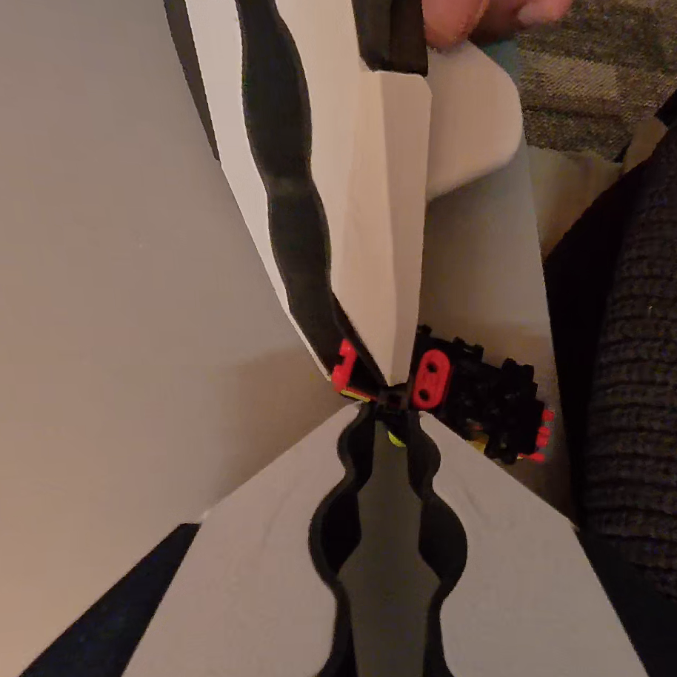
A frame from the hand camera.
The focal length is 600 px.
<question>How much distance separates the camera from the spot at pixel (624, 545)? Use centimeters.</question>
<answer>approx. 13.5 cm</answer>
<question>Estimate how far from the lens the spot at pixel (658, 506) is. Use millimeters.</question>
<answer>approx. 135 mm</answer>
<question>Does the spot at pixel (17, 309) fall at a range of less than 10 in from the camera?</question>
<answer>yes</answer>
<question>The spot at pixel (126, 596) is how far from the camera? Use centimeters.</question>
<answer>approx. 8.0 cm</answer>
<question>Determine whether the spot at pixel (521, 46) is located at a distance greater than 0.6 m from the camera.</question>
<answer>yes</answer>
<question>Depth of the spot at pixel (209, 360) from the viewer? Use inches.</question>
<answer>approx. 6.7 in</answer>
